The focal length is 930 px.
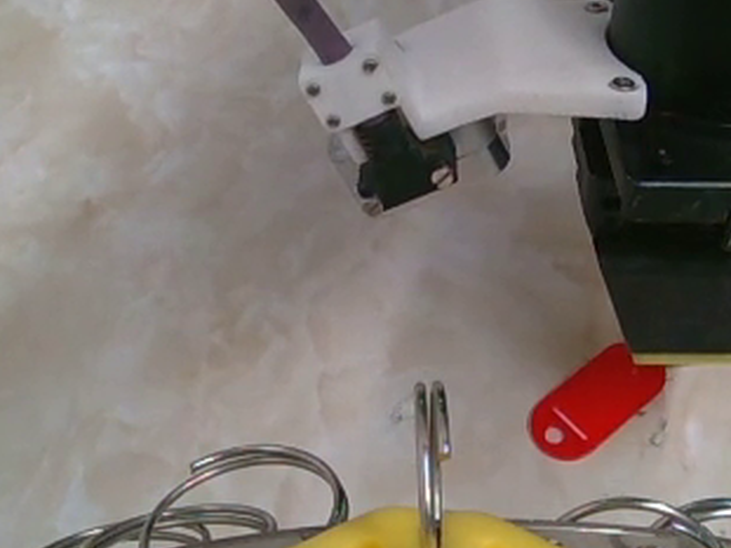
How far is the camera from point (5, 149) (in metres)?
0.391

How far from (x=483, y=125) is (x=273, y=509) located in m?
0.133

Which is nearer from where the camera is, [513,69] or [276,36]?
[513,69]

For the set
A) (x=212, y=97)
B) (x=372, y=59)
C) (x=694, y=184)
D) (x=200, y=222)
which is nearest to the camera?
(x=694, y=184)

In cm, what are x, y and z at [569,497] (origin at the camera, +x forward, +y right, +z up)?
(26.8, 5.9, -6.4)

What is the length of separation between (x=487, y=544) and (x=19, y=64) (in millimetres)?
399

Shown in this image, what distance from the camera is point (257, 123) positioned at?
1.258ft

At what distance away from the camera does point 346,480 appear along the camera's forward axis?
0.280m

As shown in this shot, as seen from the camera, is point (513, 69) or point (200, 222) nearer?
point (513, 69)

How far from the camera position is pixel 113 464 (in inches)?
11.55

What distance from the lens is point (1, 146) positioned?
1.285 ft

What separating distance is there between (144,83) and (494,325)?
19.9 cm

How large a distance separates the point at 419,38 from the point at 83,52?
0.258 meters

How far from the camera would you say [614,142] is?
199mm

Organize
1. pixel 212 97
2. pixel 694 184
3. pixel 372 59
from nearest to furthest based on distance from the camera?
pixel 694 184
pixel 372 59
pixel 212 97

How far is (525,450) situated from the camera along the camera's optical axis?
0.279 meters

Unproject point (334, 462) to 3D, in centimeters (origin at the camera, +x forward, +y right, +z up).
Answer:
(28.5, -0.9, -5.7)

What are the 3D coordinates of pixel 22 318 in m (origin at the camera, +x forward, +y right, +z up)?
(0.333, -0.120, -0.015)

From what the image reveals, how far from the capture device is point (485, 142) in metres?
0.217

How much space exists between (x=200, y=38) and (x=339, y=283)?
0.529 ft

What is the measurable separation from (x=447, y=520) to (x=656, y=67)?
0.450 feet

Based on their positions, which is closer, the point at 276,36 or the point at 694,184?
the point at 694,184

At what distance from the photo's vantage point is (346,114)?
0.686 ft
